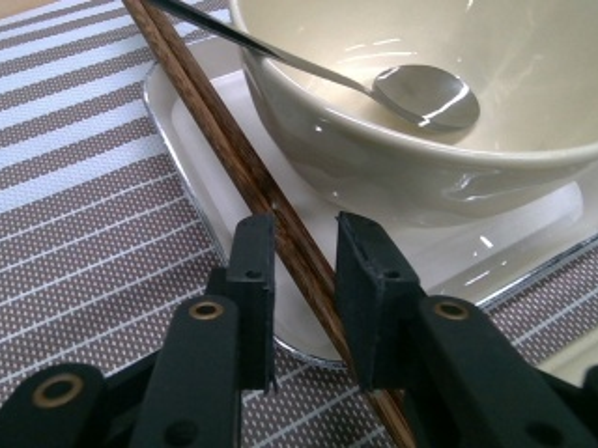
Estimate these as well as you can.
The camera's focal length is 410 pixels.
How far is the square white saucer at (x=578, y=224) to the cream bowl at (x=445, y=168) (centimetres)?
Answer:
9.3 centimetres
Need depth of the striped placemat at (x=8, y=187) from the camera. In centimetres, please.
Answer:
15.0 centimetres
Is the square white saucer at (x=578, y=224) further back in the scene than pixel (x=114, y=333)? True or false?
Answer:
true
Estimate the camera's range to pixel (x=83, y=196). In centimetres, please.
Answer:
15.0 centimetres
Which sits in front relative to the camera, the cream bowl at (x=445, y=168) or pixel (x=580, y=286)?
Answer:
the cream bowl at (x=445, y=168)
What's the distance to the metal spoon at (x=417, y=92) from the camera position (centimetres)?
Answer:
16.4 centimetres
